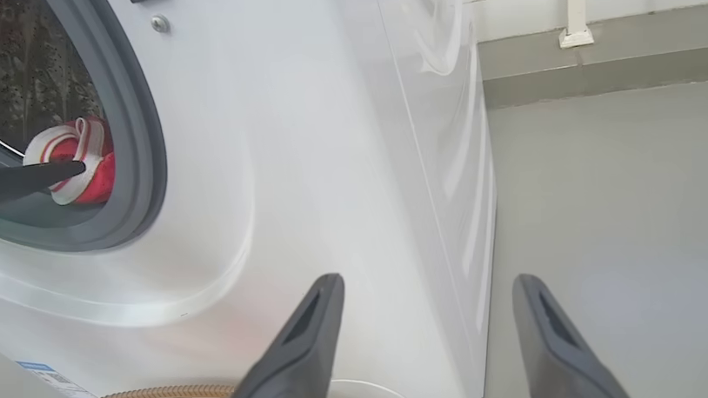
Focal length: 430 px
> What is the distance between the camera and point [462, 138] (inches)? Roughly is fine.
around 16 inches
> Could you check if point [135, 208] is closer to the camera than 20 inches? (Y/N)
Y
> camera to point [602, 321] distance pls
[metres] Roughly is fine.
around 0.46 metres
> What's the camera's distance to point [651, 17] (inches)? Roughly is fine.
around 35 inches
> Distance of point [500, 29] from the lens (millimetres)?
around 956 millimetres
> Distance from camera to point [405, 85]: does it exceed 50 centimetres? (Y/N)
N
